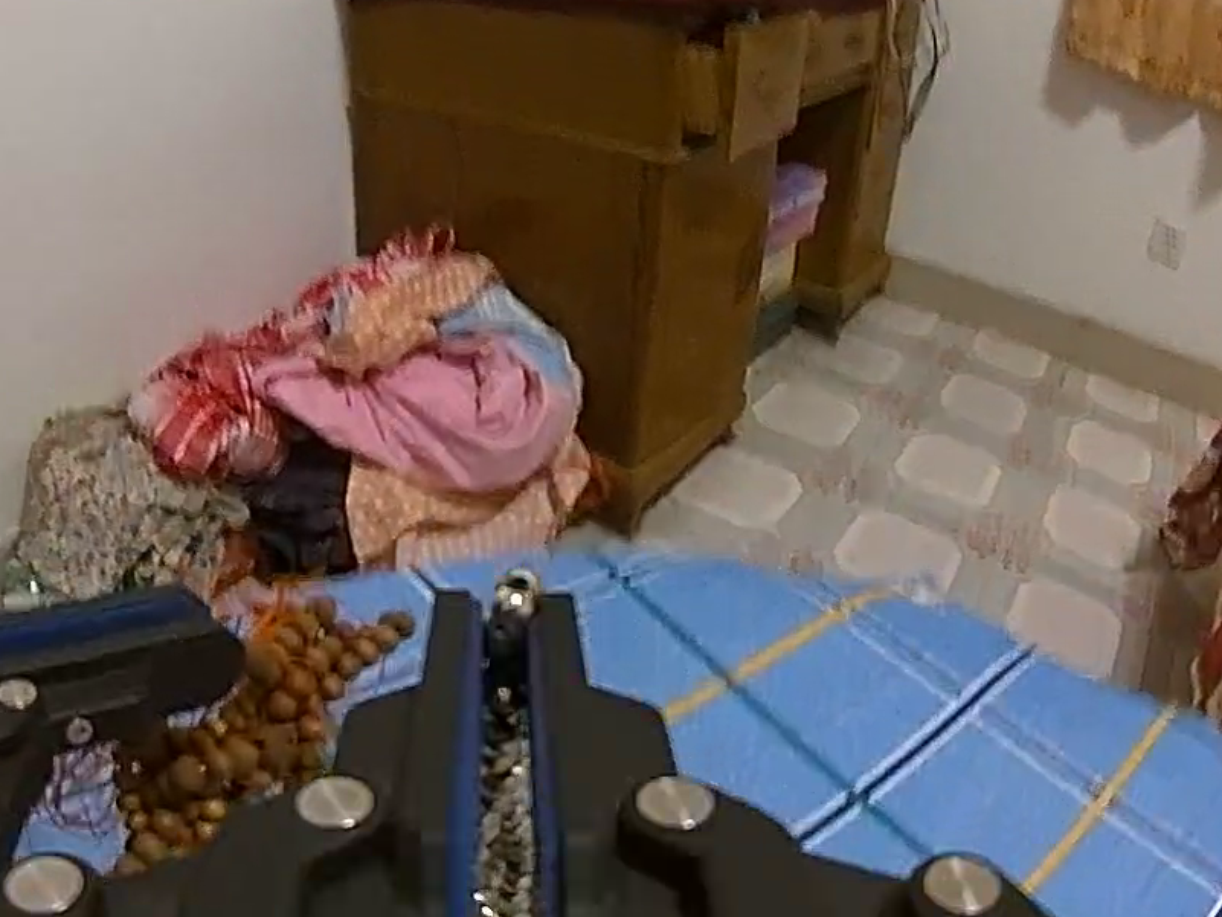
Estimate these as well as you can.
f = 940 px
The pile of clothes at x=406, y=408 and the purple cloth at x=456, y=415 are 0.065 m apart.
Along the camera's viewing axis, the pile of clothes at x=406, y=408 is 1.197 m out.
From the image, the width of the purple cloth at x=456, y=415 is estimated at 0.169 m.
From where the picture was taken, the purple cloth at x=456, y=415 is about 1.192 m away.
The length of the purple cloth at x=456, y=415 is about 0.375 m.
